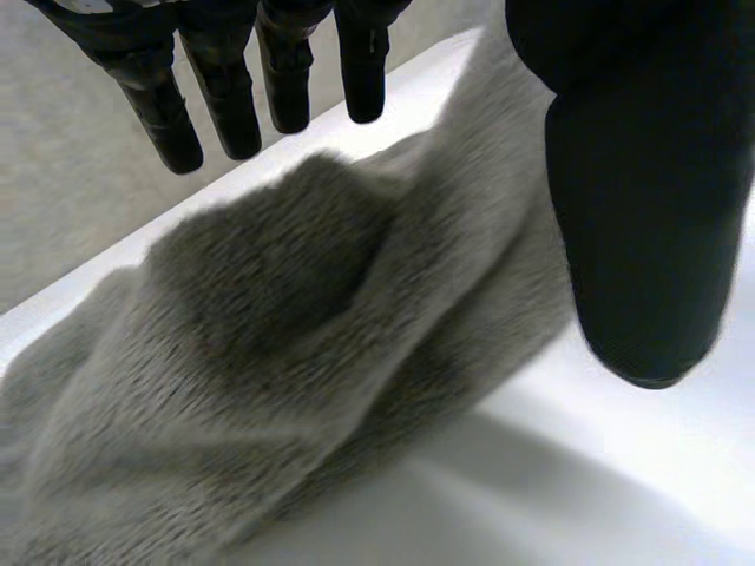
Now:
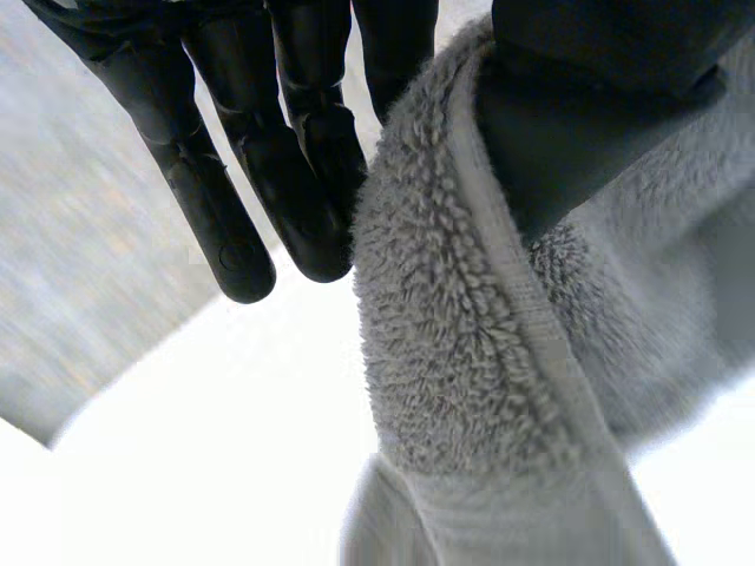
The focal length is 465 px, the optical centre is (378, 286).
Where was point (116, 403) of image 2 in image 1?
out of view
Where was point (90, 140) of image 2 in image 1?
out of view
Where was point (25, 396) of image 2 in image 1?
out of view
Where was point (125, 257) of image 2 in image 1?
out of view
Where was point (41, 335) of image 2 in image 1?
out of view
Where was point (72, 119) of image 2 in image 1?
out of view
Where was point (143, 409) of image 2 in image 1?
out of view
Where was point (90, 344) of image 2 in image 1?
out of view
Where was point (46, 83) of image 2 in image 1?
out of view
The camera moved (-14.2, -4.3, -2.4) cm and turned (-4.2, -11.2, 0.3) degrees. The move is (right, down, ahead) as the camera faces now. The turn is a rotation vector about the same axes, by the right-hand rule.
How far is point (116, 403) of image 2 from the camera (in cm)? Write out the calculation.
Match in image 1: out of view, so can't triangulate
Estimated depth: about 65.8 cm
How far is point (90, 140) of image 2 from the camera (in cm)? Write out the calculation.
Match in image 1: out of view, so can't triangulate
Estimated depth: about 56.7 cm
